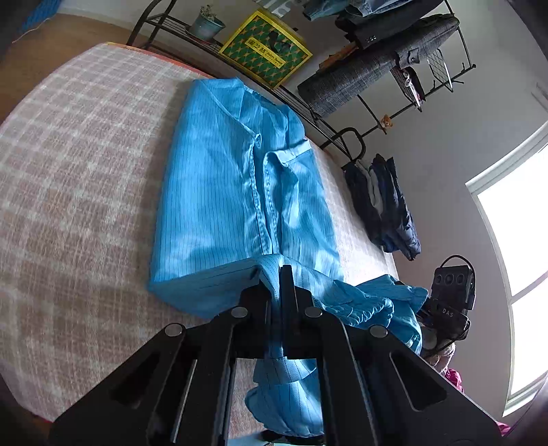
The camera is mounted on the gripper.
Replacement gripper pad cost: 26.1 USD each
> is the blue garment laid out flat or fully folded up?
It's mostly laid out flat, not fully folded up.
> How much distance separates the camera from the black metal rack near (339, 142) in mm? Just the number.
1329
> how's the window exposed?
Overexposed, blown out to white.
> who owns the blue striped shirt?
Can't tell from the photo.
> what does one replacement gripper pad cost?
One replacement gripper pad costs 26.1 USD.
